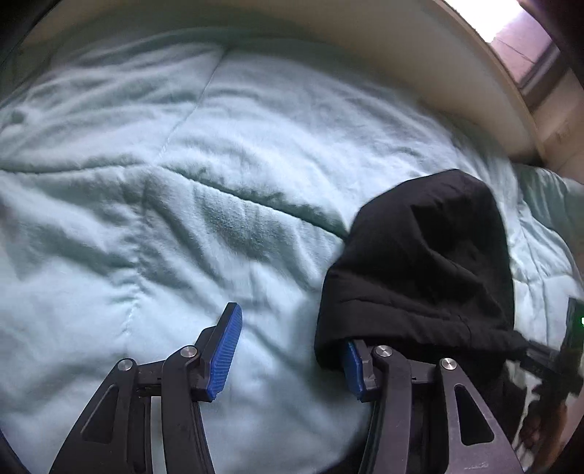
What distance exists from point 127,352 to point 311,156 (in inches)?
7.12

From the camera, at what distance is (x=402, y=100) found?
0.789ft

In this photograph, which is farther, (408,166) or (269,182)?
(408,166)

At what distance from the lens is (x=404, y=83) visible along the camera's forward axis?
271mm

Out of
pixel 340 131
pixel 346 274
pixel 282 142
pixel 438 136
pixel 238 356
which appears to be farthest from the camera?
pixel 438 136

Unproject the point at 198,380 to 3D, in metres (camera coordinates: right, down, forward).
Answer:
(-0.031, 0.046, 0.064)

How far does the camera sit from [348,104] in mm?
205

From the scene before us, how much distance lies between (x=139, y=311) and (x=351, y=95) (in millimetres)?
281

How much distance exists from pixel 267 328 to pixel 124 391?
78 millimetres

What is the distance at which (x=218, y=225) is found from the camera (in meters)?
0.120

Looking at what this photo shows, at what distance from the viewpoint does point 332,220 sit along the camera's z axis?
6.00 inches

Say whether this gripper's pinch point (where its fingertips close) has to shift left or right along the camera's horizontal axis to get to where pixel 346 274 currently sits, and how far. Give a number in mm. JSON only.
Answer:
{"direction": "right", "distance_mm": 34}

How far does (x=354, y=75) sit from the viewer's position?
218 millimetres

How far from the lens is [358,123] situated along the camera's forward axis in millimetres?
206

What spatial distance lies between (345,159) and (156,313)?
18.5 centimetres

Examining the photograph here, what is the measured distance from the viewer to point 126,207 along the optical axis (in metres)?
0.101

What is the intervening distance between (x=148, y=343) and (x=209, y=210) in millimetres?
79

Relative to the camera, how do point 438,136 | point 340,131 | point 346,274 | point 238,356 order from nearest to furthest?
point 238,356
point 346,274
point 340,131
point 438,136

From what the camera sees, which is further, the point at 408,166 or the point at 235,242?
the point at 408,166

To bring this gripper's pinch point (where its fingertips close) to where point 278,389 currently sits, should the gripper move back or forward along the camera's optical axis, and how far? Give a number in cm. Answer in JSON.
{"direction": "back", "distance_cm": 2.7}

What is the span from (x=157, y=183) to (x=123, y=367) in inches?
3.91

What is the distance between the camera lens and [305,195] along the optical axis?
5.95 inches

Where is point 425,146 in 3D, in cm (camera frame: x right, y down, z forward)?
(18.3, -13.5, 23.8)

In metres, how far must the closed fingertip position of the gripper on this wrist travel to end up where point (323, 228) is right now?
0.056

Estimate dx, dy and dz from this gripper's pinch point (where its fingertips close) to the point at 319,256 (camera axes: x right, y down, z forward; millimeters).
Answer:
(20, -30, 9)

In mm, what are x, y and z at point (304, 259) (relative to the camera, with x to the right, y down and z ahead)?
(10, 7, 134)

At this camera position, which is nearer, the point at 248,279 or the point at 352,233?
the point at 248,279
